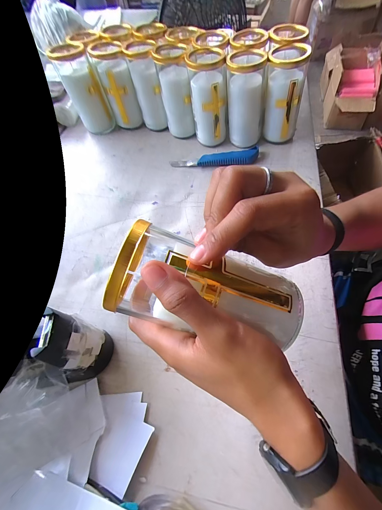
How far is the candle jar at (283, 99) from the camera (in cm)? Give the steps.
Edges: (290, 43), (281, 144)
Physical size ≈ 19.1 cm
Size in the image = √((290 − 281)² + (144 − 43)²) = 101 px
Focal length ≈ 220 px
Distance from the camera = focal length × physical size / size in the image = 220 × 19.1 / 101 = 41.6 cm
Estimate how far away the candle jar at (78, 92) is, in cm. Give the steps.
Edges: (61, 43), (109, 132)
Physical size ≈ 21.3 cm
Size in the image = √((109 − 61)² + (132 − 43)²) = 101 px
Distance from the camera = focal length × physical size / size in the image = 220 × 21.3 / 101 = 46.4 cm
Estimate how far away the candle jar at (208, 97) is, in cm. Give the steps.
Edges: (204, 47), (209, 147)
Physical size ≈ 19.5 cm
Size in the image = √((209 − 204)² + (147 − 47)²) = 100 px
Distance from the camera = focal length × physical size / size in the image = 220 × 19.5 / 100 = 42.9 cm
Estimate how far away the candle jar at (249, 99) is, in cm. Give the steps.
Edges: (247, 49), (240, 148)
Physical size ≈ 18.7 cm
Size in the image = √((247 − 240)² + (148 − 49)²) = 99 px
Distance from the camera = focal length × physical size / size in the image = 220 × 18.7 / 99 = 41.6 cm
